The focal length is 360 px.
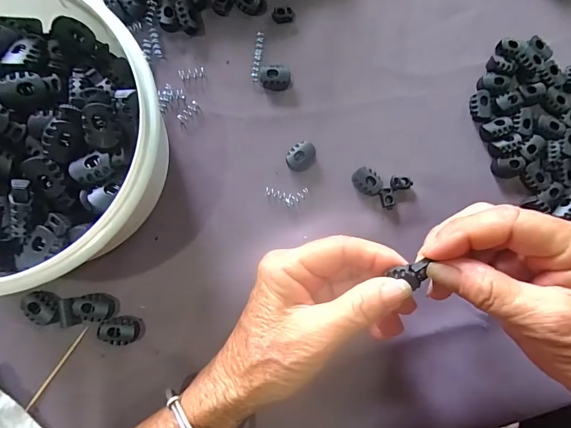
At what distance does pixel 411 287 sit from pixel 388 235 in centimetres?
7.1

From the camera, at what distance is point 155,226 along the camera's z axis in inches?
9.87

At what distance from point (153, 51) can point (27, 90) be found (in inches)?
3.81

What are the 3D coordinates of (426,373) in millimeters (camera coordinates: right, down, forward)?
(100, 113, 250)

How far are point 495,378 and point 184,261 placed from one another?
24.2cm

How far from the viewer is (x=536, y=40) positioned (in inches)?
10.54

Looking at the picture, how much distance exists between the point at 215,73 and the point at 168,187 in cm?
9.1

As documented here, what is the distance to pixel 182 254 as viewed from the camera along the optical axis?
0.829 feet

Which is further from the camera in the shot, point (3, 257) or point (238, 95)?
point (238, 95)

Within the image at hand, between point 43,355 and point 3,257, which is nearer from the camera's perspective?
point 3,257

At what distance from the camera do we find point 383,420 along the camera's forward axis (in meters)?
0.24

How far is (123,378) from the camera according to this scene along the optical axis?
243mm

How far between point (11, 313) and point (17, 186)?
0.11 m

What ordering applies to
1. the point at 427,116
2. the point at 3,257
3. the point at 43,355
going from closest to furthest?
1. the point at 3,257
2. the point at 43,355
3. the point at 427,116

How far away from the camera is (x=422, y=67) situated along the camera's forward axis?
27.5cm

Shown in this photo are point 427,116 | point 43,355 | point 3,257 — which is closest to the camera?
point 3,257

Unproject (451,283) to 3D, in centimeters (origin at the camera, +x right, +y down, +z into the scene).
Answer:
(8.4, 3.5, 17.7)

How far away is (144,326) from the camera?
0.25 m

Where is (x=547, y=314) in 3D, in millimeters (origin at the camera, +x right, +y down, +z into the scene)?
(118, 45, 156)

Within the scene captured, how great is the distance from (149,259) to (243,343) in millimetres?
97

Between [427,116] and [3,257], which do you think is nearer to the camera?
[3,257]

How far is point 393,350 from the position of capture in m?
0.25

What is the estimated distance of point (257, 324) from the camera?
195 millimetres
